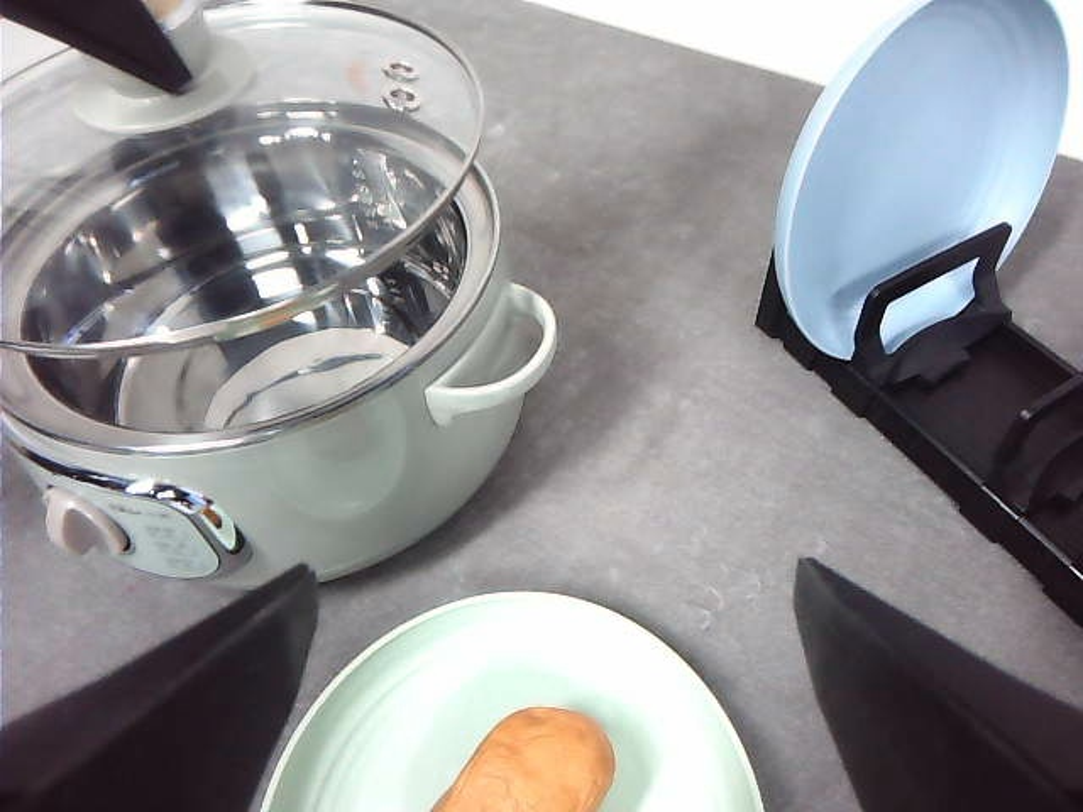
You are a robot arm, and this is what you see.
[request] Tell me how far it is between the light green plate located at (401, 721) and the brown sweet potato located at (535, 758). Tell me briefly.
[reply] About 8.5 cm, straight-line.
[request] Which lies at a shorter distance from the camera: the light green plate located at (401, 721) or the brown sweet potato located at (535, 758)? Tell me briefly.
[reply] The brown sweet potato, it seems.
